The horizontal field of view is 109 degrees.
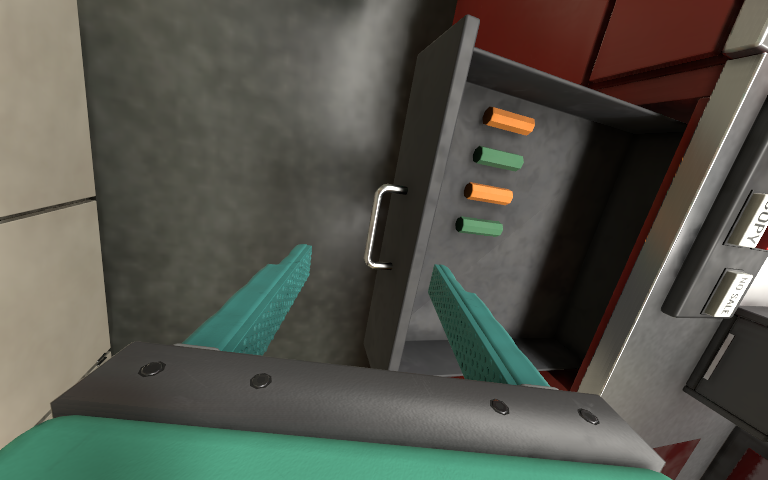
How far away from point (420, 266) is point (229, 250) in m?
0.962

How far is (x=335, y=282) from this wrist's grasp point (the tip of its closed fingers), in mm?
1019

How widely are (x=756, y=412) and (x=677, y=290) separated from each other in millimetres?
226

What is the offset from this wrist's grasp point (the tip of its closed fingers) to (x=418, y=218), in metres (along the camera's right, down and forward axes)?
(0.046, -0.045, 0.088)

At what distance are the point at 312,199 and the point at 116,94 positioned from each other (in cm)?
63.8

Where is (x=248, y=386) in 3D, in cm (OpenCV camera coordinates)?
(-3.1, 3.3, 6.2)

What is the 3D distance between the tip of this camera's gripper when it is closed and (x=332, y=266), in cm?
98.7

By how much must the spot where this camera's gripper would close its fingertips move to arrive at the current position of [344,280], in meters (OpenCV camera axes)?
(-0.163, 0.154, 0.994)

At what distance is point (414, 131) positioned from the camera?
0.330m

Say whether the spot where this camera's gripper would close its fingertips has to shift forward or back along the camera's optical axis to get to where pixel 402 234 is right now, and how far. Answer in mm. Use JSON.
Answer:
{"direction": "forward", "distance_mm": 128}

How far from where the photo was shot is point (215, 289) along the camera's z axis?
106.9 centimetres

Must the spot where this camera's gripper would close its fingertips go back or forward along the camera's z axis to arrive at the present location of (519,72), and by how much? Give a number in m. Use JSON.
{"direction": "forward", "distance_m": 0.092}

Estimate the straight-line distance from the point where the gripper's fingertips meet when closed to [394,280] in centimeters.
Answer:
14.4

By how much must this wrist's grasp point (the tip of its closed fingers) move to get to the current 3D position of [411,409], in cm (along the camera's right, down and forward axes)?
(1.6, 1.7, -14.3)

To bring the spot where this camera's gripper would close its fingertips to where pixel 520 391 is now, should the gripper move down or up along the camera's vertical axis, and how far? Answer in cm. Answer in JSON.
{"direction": "down", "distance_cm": 1.9}

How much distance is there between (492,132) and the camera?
38.8cm

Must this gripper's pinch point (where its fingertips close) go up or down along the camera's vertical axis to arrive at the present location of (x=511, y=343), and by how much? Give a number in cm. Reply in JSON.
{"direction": "down", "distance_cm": 2.2}

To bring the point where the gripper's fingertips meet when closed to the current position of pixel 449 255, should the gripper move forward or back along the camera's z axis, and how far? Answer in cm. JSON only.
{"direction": "forward", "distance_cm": 22.5}

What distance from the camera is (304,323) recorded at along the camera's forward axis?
121.4cm

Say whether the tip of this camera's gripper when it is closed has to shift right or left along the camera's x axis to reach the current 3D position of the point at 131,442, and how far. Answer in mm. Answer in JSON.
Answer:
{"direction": "left", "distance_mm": 34}
